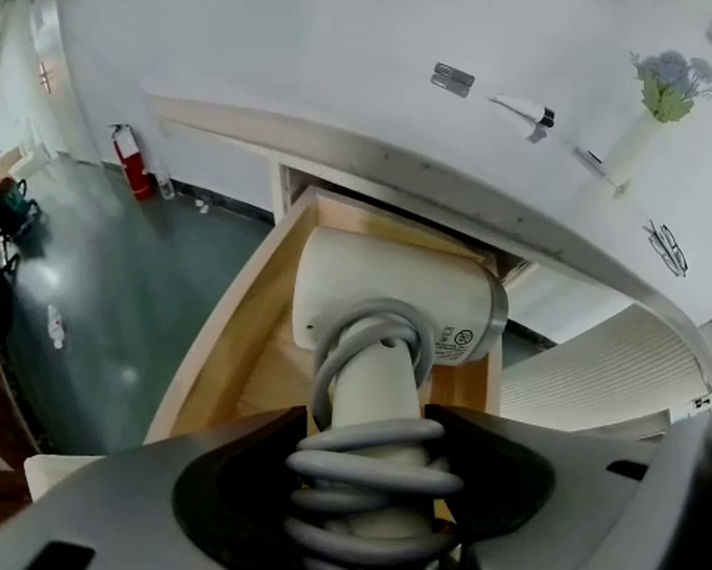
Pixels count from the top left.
camera distance pixel 523,391 minus pixel 333,295 (mm): 461
pixel 532,385 depth value (mm): 557
measured depth of pixel 535,326 (mm): 851
depth reading for pixel 520,324 (mm): 878
estimated depth of pixel 199,168 (mm): 888
